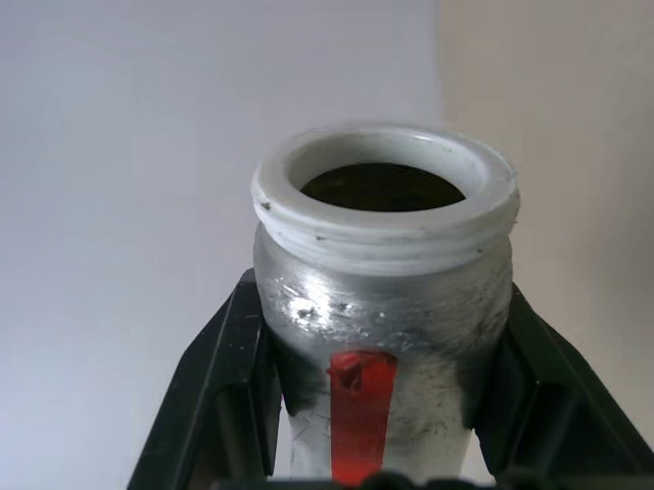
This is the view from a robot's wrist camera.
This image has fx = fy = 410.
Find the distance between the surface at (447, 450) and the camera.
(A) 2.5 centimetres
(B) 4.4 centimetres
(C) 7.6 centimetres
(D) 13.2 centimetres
(C)

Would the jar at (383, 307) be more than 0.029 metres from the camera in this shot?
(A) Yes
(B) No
(A)

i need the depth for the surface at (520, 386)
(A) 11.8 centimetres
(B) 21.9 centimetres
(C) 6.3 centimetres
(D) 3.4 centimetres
(C)

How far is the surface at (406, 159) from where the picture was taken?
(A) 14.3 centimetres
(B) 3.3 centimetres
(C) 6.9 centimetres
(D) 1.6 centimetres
(C)

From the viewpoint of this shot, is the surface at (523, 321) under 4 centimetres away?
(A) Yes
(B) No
(B)

